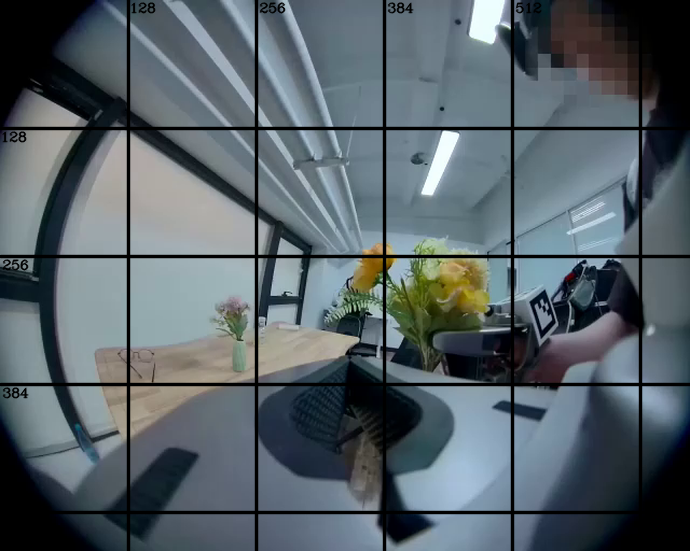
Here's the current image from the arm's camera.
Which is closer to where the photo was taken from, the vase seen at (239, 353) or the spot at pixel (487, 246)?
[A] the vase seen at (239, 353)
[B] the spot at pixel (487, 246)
A
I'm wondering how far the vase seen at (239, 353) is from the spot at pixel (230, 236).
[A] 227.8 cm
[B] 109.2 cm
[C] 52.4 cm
B
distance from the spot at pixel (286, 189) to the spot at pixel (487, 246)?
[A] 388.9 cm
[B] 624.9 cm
A
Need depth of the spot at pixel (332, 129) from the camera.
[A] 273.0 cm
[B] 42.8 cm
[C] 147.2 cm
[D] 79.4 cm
D
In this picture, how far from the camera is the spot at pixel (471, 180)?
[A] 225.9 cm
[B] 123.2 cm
A
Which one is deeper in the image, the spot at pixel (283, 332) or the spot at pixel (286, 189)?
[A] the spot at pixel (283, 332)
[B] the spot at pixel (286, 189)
B
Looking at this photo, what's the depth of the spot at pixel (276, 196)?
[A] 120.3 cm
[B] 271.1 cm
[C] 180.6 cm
A
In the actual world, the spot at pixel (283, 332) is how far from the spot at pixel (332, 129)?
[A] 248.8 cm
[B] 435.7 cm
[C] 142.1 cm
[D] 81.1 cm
C
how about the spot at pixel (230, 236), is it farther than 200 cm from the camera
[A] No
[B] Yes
A
